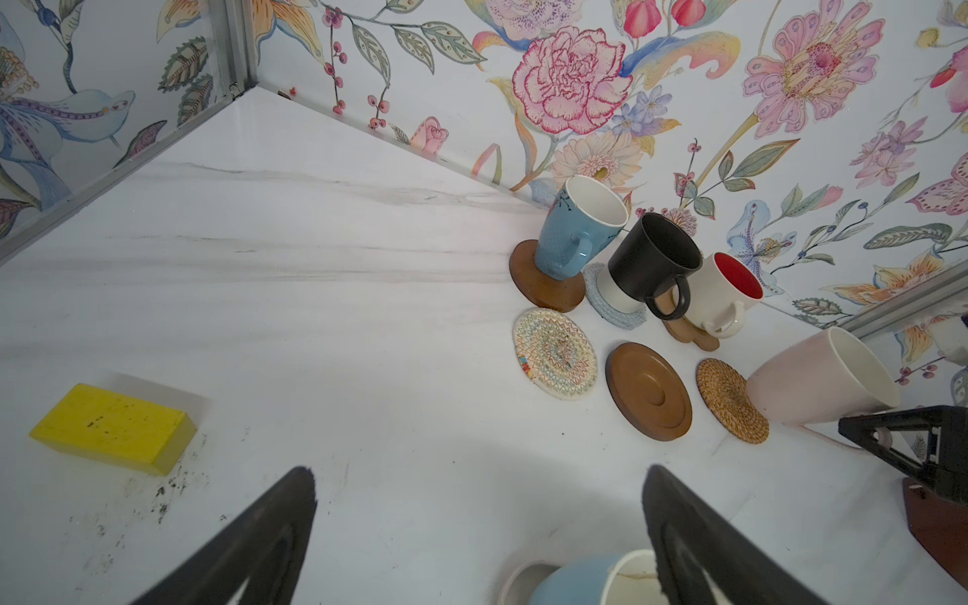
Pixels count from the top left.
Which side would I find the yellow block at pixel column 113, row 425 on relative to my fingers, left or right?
It's left for the yellow block at pixel column 113, row 425.
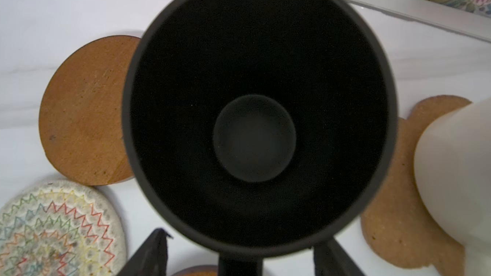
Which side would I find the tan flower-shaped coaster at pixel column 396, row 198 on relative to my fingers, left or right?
It's right for the tan flower-shaped coaster at pixel column 396, row 198.
